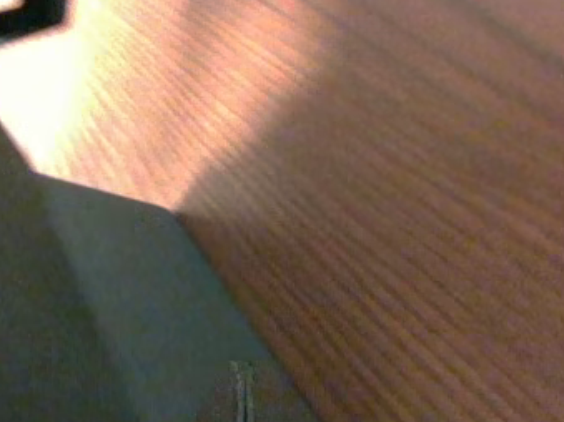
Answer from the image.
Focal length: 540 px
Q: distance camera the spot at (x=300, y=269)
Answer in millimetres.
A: 238 mm.
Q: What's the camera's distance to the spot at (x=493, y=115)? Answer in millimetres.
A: 197 mm.
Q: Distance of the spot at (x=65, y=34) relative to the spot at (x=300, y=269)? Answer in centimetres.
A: 33.4 cm.
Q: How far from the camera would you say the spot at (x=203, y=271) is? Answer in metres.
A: 0.268 m.
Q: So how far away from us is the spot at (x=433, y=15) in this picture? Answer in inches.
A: 8.7 in.
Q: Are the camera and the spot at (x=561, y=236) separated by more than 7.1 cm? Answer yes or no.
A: Yes.
